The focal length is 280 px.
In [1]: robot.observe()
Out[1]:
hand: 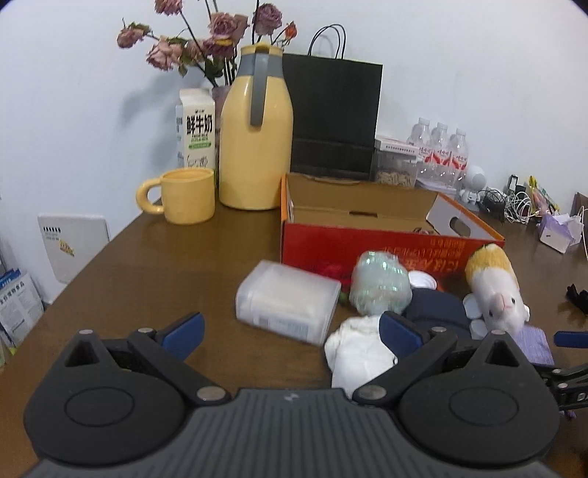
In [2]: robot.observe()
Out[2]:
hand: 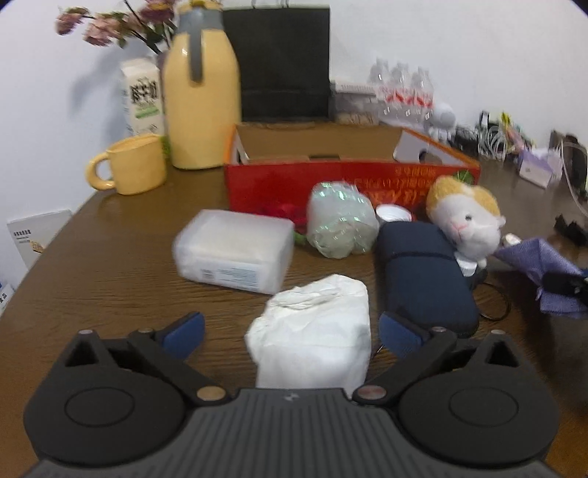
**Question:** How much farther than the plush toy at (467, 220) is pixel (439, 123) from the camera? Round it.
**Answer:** I'd say 42 cm.

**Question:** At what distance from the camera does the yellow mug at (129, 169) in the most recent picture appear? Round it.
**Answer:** About 35 cm from the camera.

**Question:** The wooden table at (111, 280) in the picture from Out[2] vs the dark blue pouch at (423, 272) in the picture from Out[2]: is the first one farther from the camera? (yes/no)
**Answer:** Yes

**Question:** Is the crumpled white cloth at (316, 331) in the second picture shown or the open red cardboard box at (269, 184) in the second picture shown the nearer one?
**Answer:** the crumpled white cloth

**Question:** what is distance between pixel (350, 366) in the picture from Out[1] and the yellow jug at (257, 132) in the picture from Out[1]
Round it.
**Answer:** Somewhere around 39 cm.

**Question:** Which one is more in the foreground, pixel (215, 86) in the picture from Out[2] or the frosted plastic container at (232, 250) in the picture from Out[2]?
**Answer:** That would be the frosted plastic container at (232, 250) in the picture from Out[2].

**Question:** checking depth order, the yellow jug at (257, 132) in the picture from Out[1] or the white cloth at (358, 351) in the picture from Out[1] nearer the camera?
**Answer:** It's the white cloth.

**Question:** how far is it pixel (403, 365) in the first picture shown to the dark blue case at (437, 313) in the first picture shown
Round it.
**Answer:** Roughly 20 cm in a straight line.

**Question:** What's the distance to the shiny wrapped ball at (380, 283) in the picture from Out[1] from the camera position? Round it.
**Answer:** 25 cm.

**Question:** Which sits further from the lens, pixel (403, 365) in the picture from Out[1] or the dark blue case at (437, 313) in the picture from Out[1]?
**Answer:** That's the dark blue case at (437, 313) in the picture from Out[1].

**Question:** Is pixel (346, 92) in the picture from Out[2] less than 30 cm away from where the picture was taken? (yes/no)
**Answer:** No

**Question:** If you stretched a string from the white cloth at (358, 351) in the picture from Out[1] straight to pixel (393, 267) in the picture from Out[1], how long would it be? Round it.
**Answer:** approx 9 cm

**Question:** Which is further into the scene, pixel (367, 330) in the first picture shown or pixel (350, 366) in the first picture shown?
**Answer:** My answer is pixel (367, 330) in the first picture shown.

